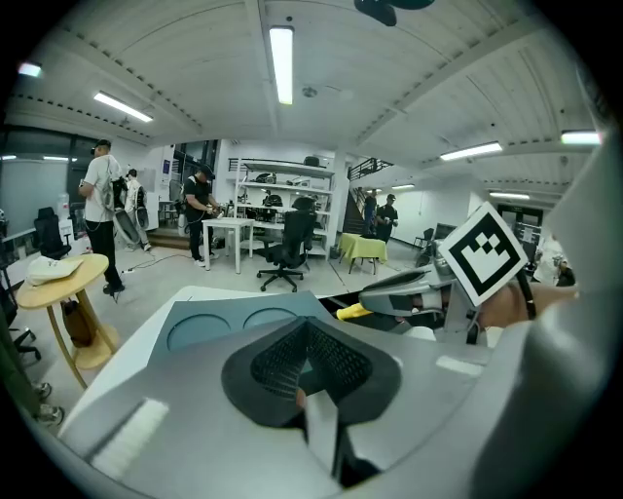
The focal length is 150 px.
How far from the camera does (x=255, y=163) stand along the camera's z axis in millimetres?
2539

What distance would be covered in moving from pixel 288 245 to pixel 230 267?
4.122 ft

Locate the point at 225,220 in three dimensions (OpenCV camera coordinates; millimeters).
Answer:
(-1300, -420, 2120)

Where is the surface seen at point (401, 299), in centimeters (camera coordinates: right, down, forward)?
(10.4, 5.8, 14.3)

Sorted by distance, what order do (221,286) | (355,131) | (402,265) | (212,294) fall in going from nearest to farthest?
(212,294)
(221,286)
(355,131)
(402,265)

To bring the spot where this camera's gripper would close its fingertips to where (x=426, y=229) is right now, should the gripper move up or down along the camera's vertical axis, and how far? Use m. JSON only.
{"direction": "up", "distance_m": 0.725}

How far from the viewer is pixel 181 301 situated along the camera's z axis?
185mm

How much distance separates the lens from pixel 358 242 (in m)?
2.502

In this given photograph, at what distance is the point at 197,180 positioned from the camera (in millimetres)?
1760

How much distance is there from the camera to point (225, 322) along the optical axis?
17.2 centimetres

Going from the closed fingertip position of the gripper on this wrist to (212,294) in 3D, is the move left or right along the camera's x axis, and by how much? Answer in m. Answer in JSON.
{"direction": "left", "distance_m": 0.251}

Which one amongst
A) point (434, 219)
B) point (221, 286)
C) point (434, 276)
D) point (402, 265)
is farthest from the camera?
point (434, 219)

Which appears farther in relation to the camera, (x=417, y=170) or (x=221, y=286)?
(x=417, y=170)

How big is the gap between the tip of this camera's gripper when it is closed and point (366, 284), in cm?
251.4

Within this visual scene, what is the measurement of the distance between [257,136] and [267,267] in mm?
3087

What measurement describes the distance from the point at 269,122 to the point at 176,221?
174.47 inches

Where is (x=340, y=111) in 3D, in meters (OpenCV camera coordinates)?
(0.593, -2.513, 2.114)

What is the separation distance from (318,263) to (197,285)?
85.66 inches

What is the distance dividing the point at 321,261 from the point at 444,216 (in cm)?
455.3

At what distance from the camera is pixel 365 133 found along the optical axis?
8.702ft

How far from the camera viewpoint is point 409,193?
17.432ft

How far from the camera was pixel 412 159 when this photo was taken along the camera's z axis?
3.349 meters

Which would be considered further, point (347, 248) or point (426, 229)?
point (426, 229)

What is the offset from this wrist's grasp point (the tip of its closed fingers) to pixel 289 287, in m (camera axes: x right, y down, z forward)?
(-0.260, 0.486, 1.844)

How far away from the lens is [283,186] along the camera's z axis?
266.3cm

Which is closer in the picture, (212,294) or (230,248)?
(212,294)

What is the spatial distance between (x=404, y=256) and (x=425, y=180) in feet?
10.389
